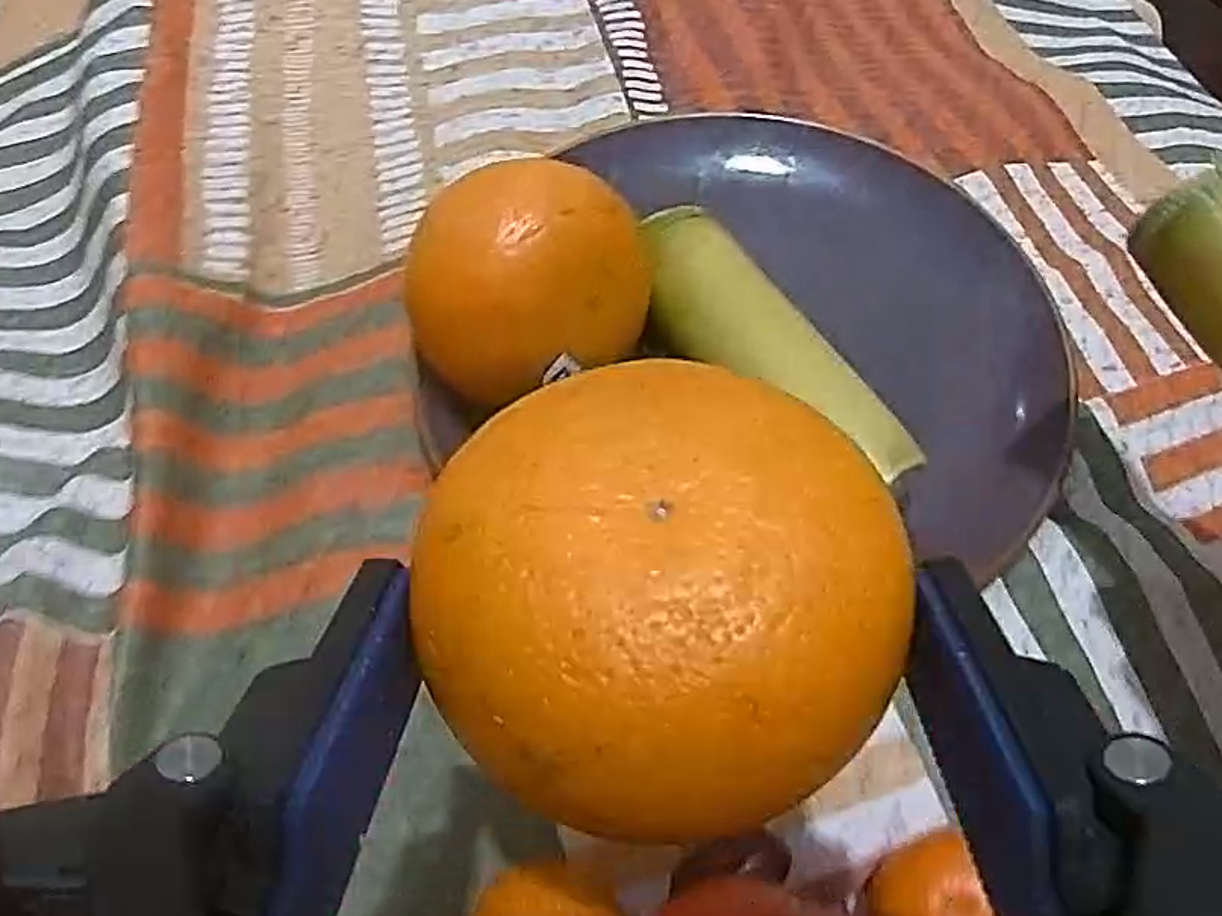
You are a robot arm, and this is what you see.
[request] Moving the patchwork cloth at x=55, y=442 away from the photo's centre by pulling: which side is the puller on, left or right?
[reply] Left.
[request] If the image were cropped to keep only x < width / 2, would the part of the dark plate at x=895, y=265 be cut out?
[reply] Yes.
